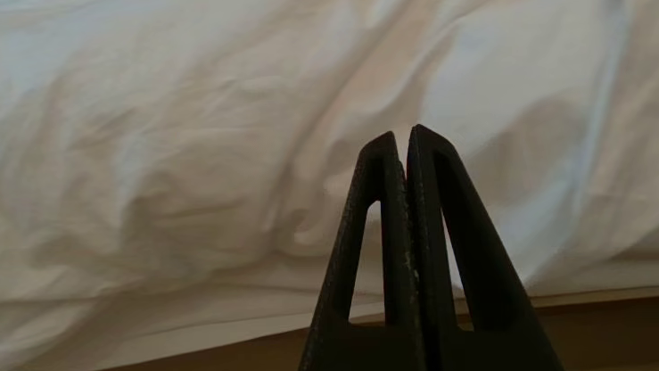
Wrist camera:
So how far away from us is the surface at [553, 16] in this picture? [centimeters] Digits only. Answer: 34.5
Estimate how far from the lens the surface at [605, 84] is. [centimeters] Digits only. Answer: 31.9
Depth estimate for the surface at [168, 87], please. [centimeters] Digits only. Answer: 36.1
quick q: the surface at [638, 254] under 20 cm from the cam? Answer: nope
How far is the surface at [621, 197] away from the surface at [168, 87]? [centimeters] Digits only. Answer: 27.7
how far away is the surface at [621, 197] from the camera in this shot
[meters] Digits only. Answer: 0.329
